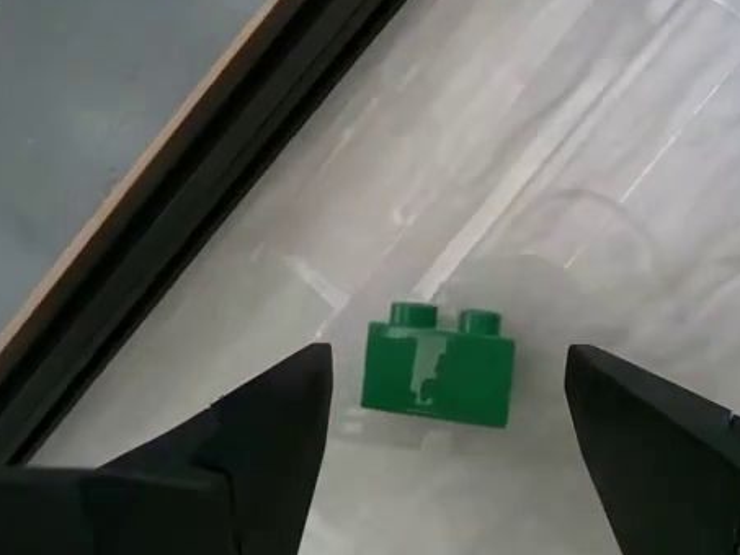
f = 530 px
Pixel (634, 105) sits 0.144 m from the camera.
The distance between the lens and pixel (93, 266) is 0.168 m.
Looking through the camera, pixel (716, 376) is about 0.136 m away.
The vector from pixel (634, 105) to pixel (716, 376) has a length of 0.077 m.
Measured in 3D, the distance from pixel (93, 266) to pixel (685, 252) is 0.174 m.
